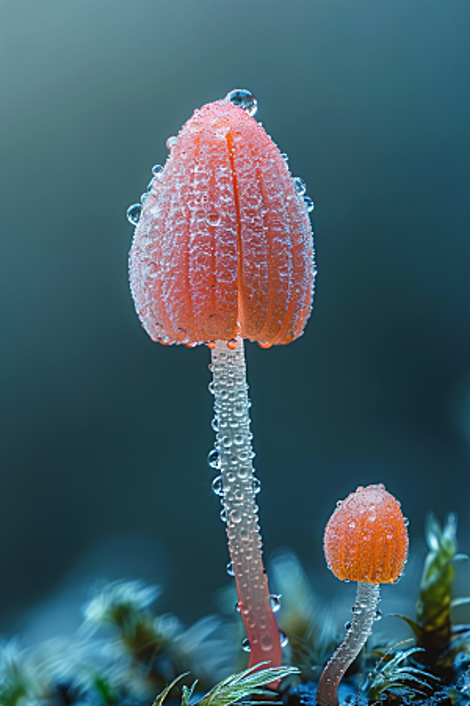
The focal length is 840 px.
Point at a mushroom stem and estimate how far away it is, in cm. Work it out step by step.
Position in the image: (243, 501)
Endpoints: (221, 341), (262, 661)
Apparent size = √((262 − 221)² + (661 − 341)²) = 323 px
Actual size ≈ 1.5 cm
Depth = focal length × actual size ÷ apparent size = 840 × 1.5 ÷ 323 = 3.9 cm
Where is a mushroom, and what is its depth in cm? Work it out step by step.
Position in the image: (227, 297)
Endpoints: (213, 104), (251, 664)
Apparent size = √((251 − 213)² + (664 − 104)²) = 561 px
Actual size ≈ 2.4 cm
Depth = focal length × actual size ÷ apparent size = 840 × 2.4 ÷ 561 = 3.6 cm
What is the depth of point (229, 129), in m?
0.04
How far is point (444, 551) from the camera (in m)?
0.05
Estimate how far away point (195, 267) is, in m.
0.04
